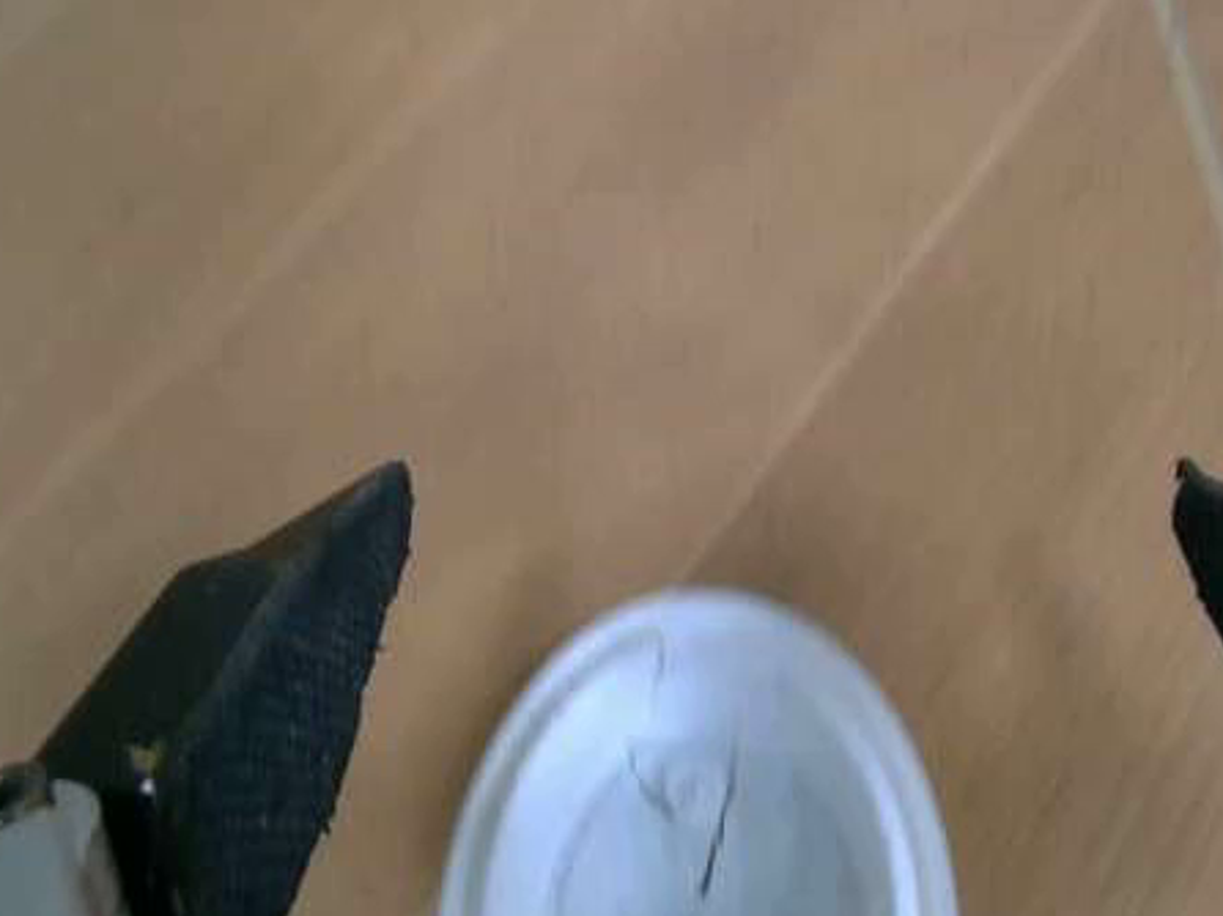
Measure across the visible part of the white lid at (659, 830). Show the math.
Real size ≈ 10.0 cm
Edge pixels: (459, 830), (941, 830)
Apparent size = 941 - 459 = 482 px
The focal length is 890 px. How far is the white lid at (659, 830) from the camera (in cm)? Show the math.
Depth = focal length × real size / apparent size = 890 × 10.0 / 482 = 18.5 cm
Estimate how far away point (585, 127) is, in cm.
27.0
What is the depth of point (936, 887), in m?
0.180
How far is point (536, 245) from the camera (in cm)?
25.7
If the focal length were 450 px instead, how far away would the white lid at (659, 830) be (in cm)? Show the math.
Depth = focal length × real size / apparent size = 450 × 10.0 / 482 = 9.3 cm
